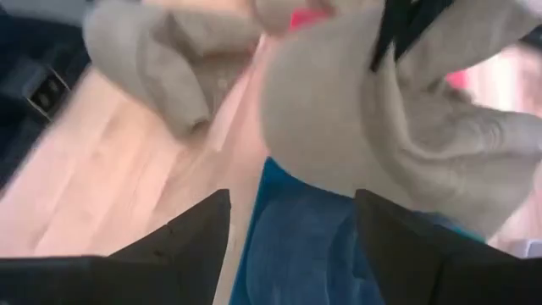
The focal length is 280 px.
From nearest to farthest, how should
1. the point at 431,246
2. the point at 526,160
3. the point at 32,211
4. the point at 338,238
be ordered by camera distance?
the point at 431,246 < the point at 526,160 < the point at 338,238 < the point at 32,211

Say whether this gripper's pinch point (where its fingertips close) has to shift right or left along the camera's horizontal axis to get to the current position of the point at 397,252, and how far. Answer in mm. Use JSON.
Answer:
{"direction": "right", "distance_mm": 25}

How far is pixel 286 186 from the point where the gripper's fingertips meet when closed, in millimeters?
212

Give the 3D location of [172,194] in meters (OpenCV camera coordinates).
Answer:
(-0.115, 0.047, 0.323)

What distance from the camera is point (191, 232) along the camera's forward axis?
6.8 cm

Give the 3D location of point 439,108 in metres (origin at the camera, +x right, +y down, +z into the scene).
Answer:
(0.113, -0.030, 0.181)

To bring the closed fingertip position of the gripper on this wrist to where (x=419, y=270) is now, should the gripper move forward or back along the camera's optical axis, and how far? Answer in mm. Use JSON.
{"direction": "back", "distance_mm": 42}

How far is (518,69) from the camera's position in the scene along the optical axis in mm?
518

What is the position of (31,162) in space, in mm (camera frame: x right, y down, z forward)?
(-269, 9, 307)

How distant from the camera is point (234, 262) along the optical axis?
0.31 m

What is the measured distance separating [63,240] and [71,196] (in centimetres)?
4.7

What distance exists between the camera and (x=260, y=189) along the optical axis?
1.007 feet

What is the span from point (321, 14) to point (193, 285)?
39.9 cm

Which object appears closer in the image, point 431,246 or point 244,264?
point 431,246

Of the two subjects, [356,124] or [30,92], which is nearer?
[356,124]

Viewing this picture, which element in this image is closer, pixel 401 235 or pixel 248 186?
pixel 401 235

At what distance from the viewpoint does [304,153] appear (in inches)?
8.17

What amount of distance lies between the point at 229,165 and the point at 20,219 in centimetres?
22.9

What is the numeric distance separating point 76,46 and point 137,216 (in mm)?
225

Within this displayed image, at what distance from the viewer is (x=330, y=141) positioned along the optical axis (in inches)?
7.65

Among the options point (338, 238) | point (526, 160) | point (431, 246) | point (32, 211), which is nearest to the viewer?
point (431, 246)

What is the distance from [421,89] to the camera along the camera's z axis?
18.6cm

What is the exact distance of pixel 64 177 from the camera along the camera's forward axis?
0.31m

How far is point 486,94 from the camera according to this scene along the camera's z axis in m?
0.48

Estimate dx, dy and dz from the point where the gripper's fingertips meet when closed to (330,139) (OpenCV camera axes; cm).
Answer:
(3.3, -2.9, 8.5)

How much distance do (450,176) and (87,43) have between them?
408 millimetres

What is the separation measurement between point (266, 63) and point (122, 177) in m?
0.25
